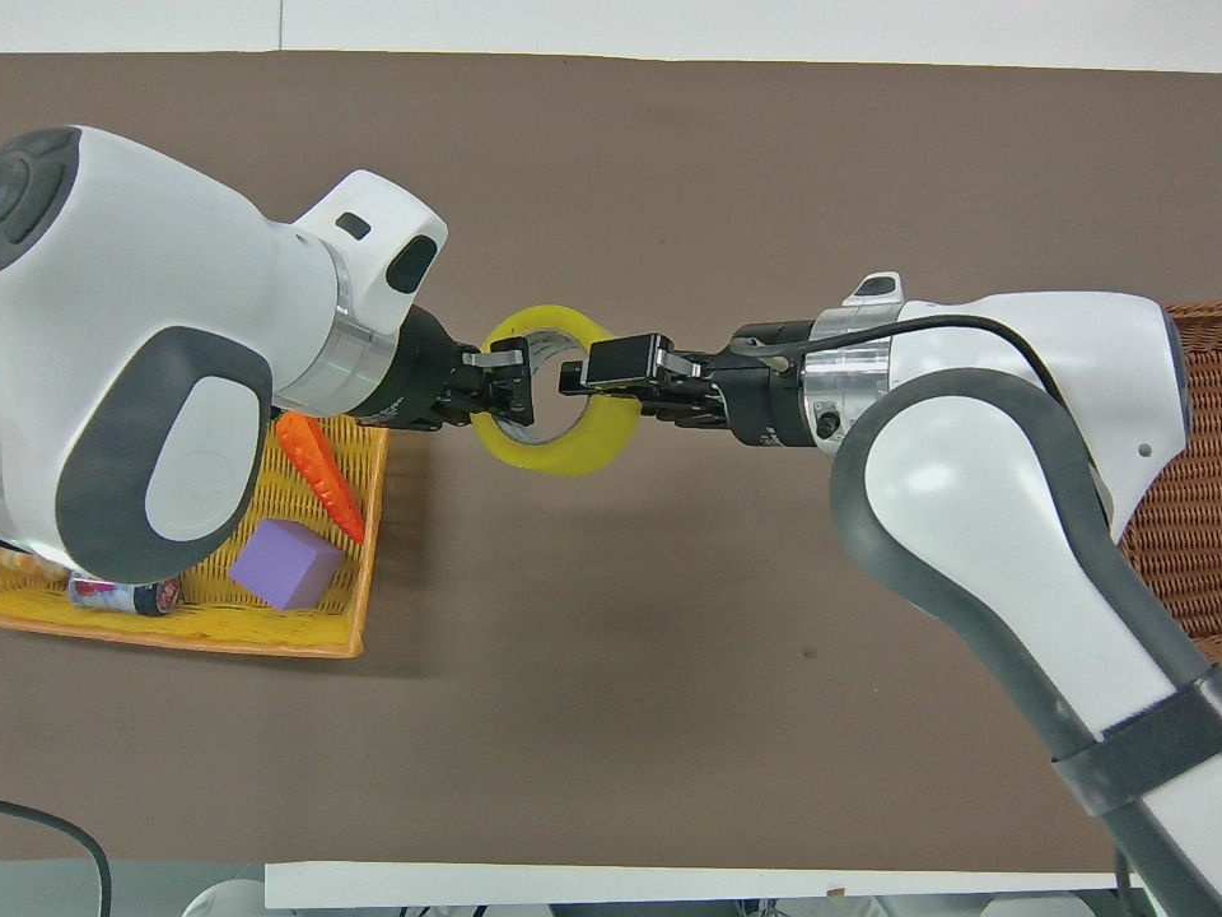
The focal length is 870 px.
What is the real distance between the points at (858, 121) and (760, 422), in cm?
51.9
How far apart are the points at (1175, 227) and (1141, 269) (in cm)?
5.6
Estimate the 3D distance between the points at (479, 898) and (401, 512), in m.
0.369
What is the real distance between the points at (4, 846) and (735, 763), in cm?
68.3
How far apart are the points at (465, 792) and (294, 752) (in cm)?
16.4
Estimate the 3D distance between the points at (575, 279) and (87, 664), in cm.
59.7
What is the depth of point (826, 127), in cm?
88.3
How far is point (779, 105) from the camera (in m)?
0.882
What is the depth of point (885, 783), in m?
0.824
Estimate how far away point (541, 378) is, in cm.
85.7
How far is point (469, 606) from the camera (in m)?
0.841
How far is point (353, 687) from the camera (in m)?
0.837
